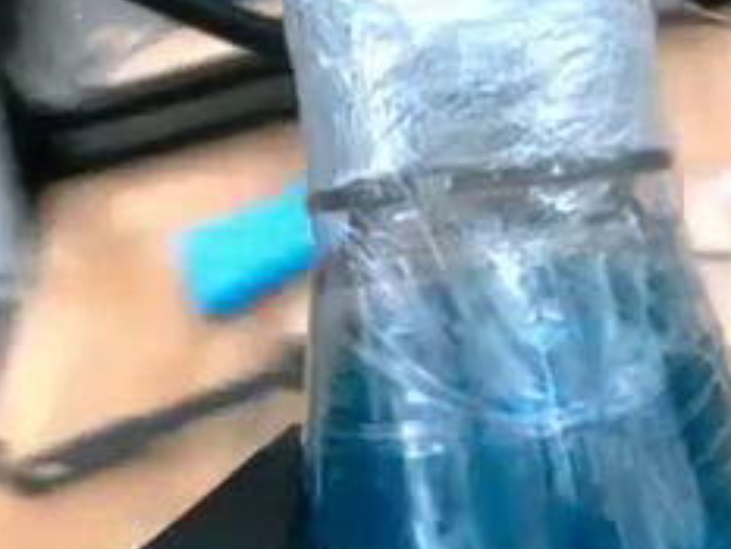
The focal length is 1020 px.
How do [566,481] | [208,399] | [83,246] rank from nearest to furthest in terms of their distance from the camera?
[566,481] → [208,399] → [83,246]

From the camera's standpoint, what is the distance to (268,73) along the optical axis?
694 millimetres

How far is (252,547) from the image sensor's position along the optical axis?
7.5 centimetres

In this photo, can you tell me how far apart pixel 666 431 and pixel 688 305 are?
0.033ft

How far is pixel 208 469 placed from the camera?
49.5 centimetres

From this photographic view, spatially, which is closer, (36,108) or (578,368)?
(578,368)

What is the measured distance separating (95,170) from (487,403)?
0.67 m

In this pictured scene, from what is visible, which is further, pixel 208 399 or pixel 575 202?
pixel 208 399

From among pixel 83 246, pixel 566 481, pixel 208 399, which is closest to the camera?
pixel 566 481

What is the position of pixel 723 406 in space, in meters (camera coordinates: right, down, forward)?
(0.028, 0.010, 0.078)

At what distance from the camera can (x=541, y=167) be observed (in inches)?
3.09

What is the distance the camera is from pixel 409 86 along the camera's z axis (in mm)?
82

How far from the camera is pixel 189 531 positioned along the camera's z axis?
0.255 ft

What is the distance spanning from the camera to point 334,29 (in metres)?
0.09

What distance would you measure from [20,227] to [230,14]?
200 mm

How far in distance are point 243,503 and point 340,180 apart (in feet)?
0.09

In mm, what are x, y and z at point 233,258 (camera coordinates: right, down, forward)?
(-74, -9, 577)

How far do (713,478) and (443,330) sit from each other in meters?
0.02

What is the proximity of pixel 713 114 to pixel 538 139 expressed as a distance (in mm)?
509

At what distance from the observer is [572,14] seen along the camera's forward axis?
0.08 metres

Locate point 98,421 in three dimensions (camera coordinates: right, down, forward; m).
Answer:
(-0.142, 0.079, 0.543)

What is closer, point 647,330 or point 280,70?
point 647,330

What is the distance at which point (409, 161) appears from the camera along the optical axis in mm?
81
